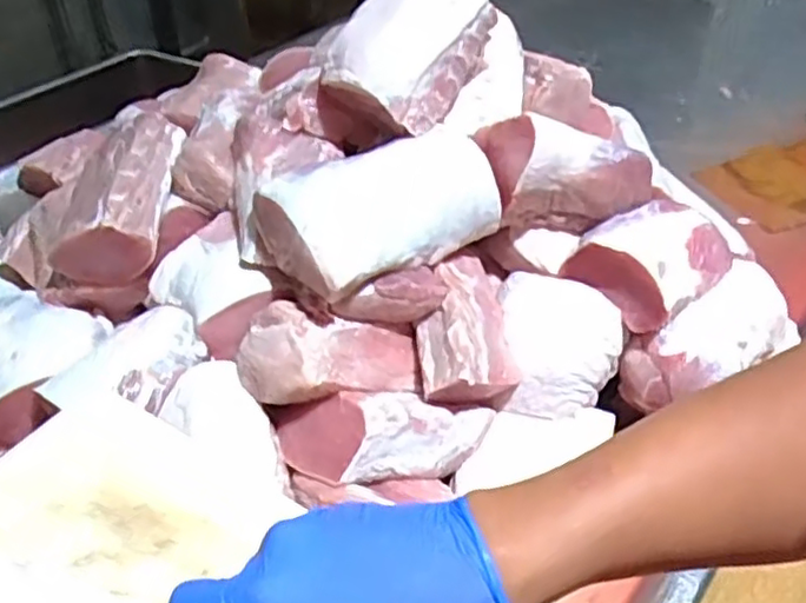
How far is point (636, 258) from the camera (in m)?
0.724
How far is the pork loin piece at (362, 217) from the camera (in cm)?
70.8
